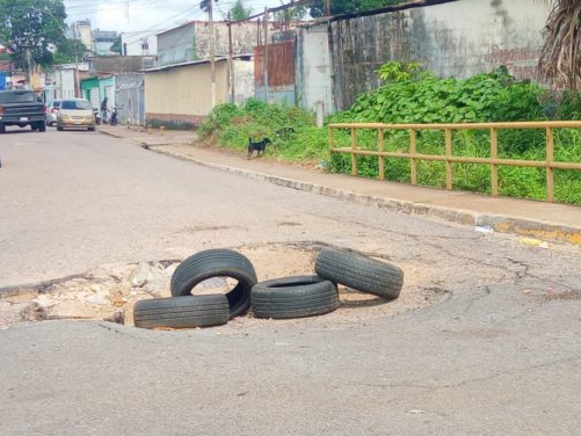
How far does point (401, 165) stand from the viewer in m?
16.8

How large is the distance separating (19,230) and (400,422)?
8255 millimetres

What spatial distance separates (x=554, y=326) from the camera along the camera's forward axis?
636cm

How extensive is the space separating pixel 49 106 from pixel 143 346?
58.7m

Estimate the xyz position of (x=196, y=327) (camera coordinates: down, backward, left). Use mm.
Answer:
(773, -6887, 662)

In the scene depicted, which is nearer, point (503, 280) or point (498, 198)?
point (503, 280)

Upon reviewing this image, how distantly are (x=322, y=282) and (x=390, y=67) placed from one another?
16.4 meters

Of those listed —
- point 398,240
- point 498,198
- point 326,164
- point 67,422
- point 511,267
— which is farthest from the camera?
point 326,164

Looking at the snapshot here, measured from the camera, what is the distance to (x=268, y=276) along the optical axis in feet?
28.4

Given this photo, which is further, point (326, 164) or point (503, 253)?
point (326, 164)

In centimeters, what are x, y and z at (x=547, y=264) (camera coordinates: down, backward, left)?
(42, -866, -231)

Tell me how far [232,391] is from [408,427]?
1091 mm

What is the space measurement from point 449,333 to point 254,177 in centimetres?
1373

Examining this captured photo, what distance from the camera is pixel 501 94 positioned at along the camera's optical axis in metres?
17.8

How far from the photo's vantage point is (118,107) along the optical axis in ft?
205

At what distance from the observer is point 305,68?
96.5 ft

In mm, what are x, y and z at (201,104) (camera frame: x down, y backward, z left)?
(-4922, -42507, 3883)

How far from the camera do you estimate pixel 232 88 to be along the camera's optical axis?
38166mm

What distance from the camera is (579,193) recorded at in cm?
1223

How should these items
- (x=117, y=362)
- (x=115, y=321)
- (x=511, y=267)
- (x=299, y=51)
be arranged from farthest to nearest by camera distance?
1. (x=299, y=51)
2. (x=511, y=267)
3. (x=115, y=321)
4. (x=117, y=362)

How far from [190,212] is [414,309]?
6.07 metres

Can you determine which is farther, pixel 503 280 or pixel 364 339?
pixel 503 280

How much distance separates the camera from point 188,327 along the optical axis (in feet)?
22.6
